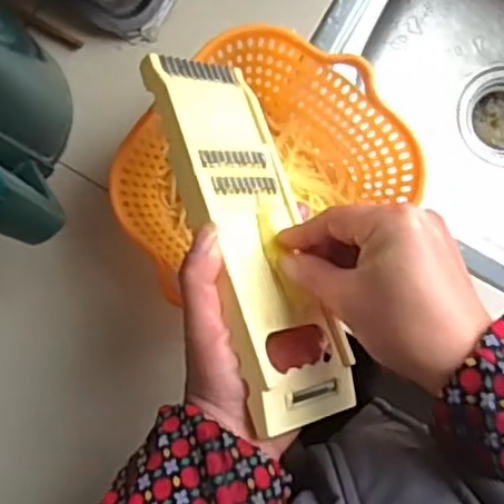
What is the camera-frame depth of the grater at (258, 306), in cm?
45.4
